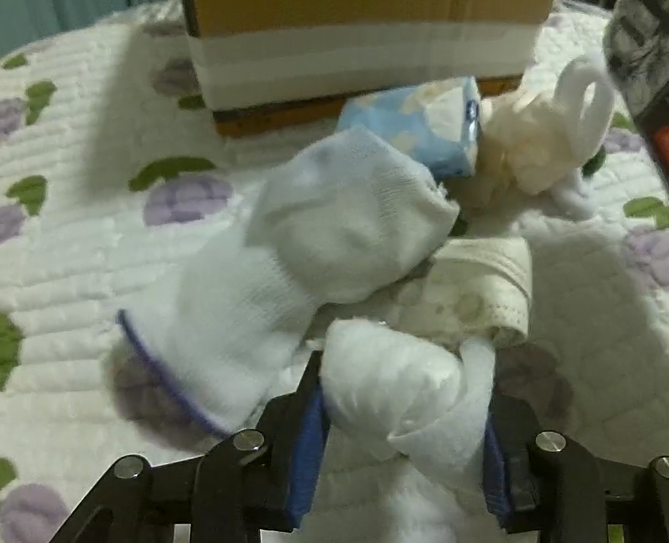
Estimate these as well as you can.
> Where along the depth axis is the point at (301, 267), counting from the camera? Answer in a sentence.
The estimated depth of the point at (301, 267) from the camera is 5.0 in.
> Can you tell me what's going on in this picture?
A gripper holds a bundled piece of soft white material above a quilted floral cover, where a white knitted item with a purple edge, a light blue pack and other small soft things lie near a cardboard box.
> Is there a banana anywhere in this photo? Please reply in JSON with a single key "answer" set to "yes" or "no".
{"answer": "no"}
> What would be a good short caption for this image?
Gripper sorting soft items on a quilt
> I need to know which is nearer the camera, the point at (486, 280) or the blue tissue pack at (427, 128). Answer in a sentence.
Between the point at (486, 280) and the blue tissue pack at (427, 128), the one closer to the camera is the point at (486, 280).
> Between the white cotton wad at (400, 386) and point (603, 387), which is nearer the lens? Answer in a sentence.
Weighing point (603, 387) against the white cotton wad at (400, 386) for camera distance, the nearer is the white cotton wad at (400, 386).
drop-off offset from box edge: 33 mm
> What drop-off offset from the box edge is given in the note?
The drop-off offset given is 33 mm.
